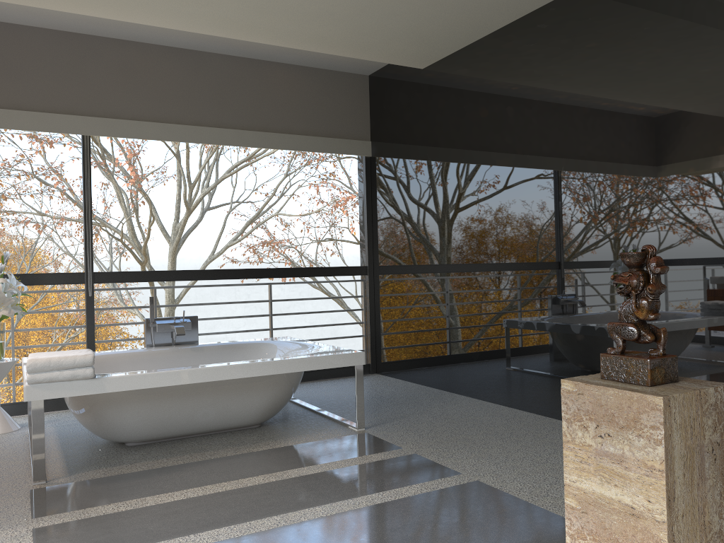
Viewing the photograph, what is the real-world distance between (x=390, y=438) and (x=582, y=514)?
2175mm

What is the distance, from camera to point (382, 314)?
6161 millimetres

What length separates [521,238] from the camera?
4.45 m

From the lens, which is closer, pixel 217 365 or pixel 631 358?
pixel 631 358

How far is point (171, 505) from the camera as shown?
110 inches

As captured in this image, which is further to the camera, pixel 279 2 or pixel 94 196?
pixel 94 196

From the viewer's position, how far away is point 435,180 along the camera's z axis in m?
5.35

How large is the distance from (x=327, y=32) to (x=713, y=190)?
9.21ft

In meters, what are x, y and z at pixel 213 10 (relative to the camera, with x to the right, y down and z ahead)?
(-0.99, -1.69, 4.16)

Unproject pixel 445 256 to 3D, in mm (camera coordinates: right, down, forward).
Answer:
(700, -75, 5238)

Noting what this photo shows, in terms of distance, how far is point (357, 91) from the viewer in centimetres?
624

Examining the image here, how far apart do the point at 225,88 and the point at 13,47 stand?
5.44 ft

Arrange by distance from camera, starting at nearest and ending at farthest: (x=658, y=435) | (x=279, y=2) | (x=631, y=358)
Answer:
(x=658, y=435)
(x=631, y=358)
(x=279, y=2)

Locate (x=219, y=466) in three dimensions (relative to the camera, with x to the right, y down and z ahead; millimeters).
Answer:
(-765, 1080, 3368)

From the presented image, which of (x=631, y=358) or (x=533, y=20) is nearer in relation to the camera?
(x=631, y=358)

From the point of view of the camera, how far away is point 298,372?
415 centimetres

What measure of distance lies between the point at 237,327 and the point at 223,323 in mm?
187

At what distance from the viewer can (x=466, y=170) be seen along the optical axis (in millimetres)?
4980

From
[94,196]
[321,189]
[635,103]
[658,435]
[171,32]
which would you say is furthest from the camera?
[321,189]

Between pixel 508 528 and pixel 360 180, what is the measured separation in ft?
29.2

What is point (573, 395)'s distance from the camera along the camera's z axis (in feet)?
5.79

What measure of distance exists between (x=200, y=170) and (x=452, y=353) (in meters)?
13.6

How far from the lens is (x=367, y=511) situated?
267cm
